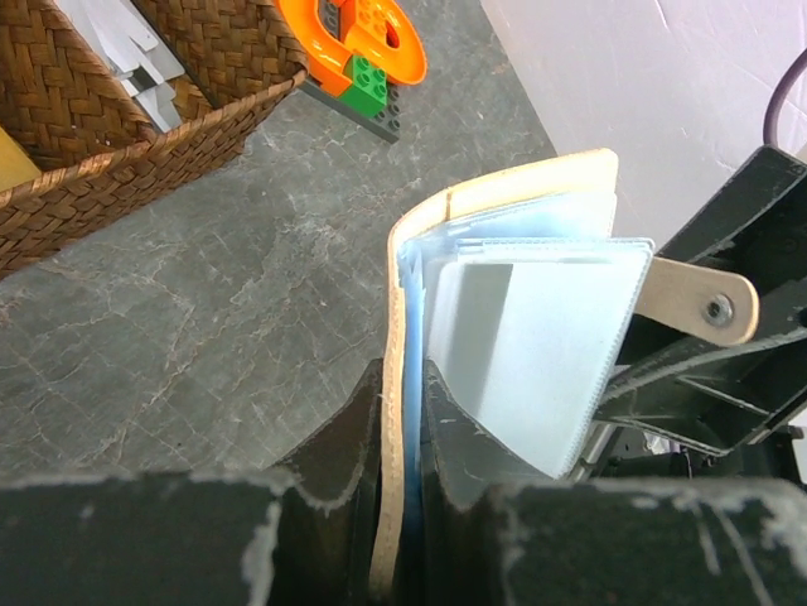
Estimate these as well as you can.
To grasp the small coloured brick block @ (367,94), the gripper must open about 34 millimeters.
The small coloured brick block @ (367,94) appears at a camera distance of 390 millimeters.
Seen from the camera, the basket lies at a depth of 210 millimeters.
